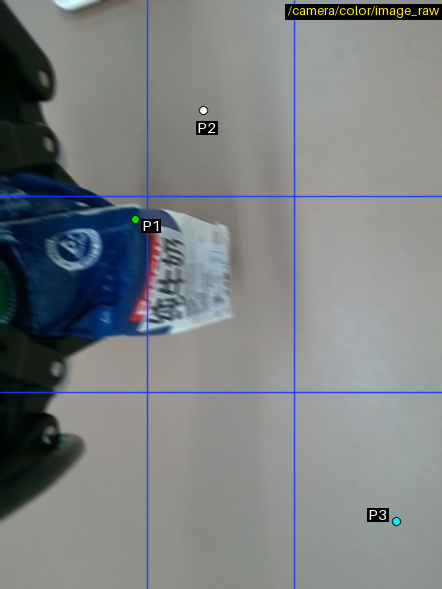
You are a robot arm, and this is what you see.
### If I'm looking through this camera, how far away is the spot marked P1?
14 cm.

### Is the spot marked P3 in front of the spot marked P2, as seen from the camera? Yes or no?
Yes.

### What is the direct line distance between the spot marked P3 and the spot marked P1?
43 cm.

